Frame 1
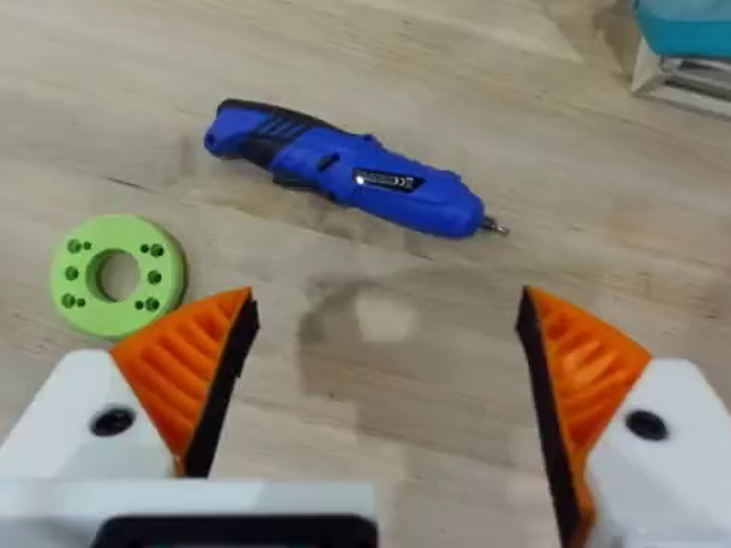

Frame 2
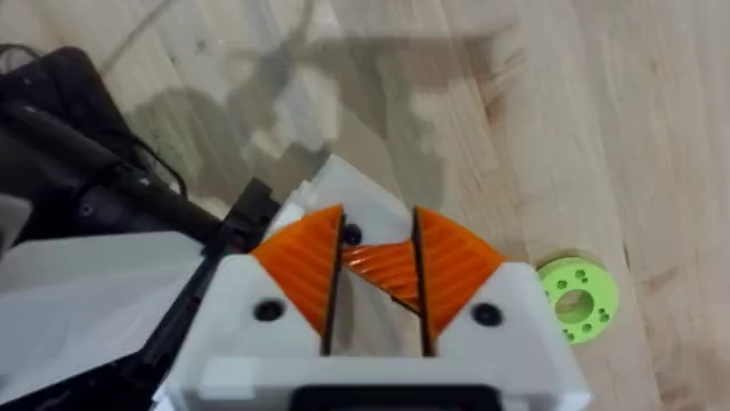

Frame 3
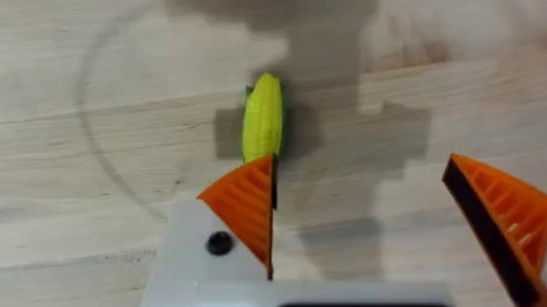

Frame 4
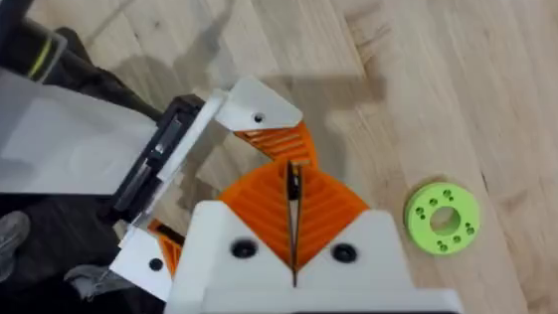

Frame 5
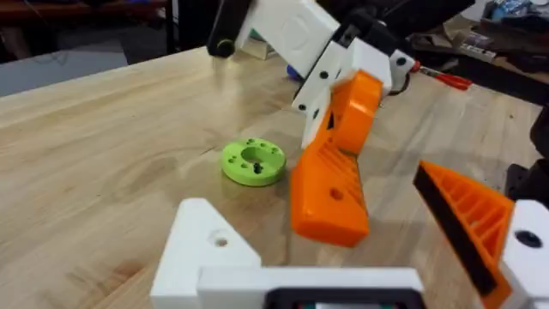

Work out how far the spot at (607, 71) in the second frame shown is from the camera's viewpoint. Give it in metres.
It's about 0.355 metres away.
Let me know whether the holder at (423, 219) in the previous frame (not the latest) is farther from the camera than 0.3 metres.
yes
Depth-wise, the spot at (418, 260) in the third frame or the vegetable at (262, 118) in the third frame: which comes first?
The vegetable at (262, 118) in the third frame.
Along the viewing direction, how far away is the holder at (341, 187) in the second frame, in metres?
Depth: 0.196 metres.
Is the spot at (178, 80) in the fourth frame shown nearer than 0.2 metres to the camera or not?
no
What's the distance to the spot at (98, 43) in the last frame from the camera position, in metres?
1.495 metres.
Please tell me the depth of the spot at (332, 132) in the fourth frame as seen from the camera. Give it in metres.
Close to 0.435 metres.
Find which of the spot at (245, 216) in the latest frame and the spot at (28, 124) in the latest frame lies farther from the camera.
It's the spot at (28, 124) in the latest frame.
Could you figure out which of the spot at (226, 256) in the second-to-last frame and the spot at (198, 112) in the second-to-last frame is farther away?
The spot at (198, 112) in the second-to-last frame lies farther out.
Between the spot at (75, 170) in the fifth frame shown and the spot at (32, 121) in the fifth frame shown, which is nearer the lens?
Closer: the spot at (75, 170) in the fifth frame shown
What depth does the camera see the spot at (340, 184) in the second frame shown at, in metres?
The depth is 0.196 metres.
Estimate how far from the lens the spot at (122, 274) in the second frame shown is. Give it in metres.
Approximately 0.155 metres.
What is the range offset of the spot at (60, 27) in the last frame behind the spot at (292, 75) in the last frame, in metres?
It's 0.799 metres farther away.
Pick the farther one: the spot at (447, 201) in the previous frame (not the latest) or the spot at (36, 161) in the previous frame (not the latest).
The spot at (447, 201) in the previous frame (not the latest) sits farther back.
